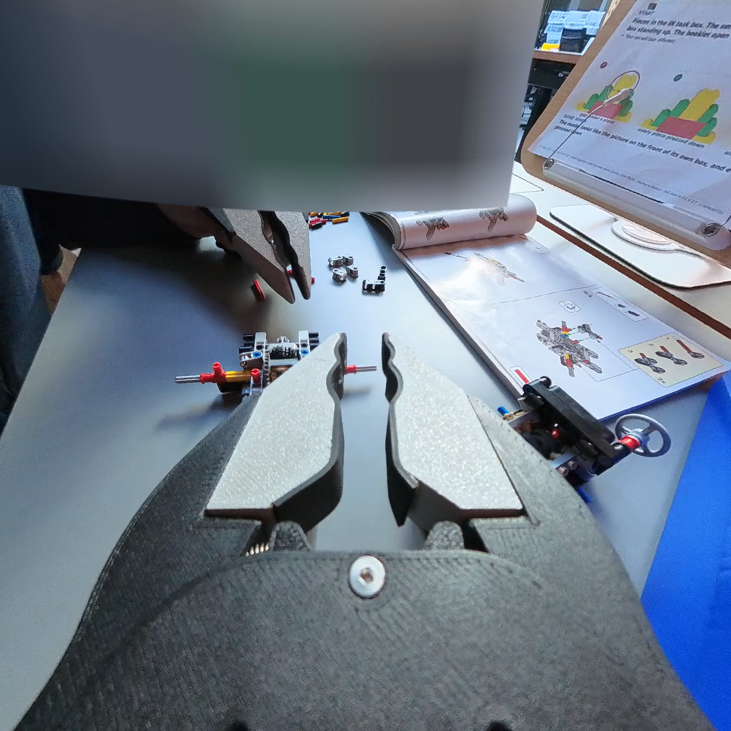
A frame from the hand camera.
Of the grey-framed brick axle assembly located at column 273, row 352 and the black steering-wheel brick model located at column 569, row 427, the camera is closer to the black steering-wheel brick model.
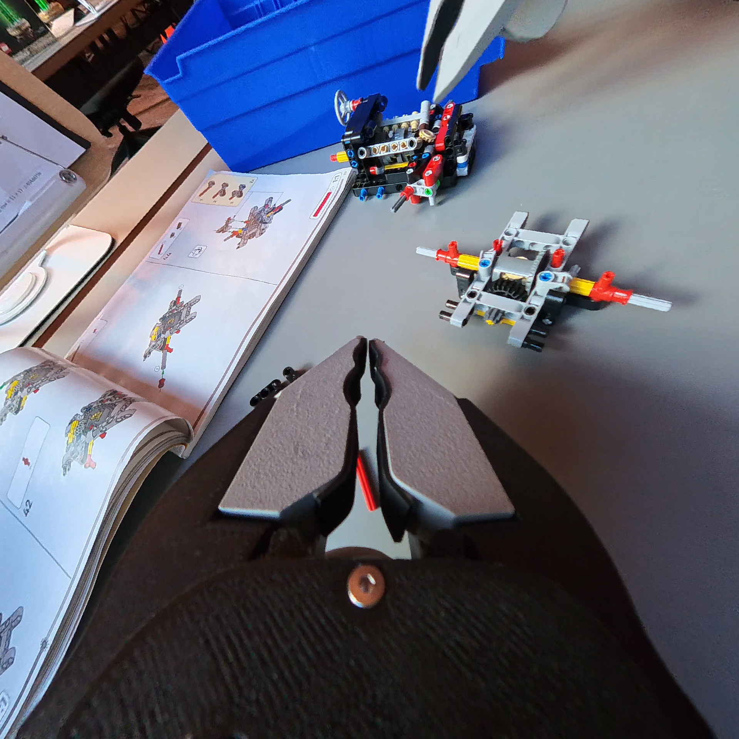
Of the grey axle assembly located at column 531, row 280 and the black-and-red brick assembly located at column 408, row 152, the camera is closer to the grey axle assembly.
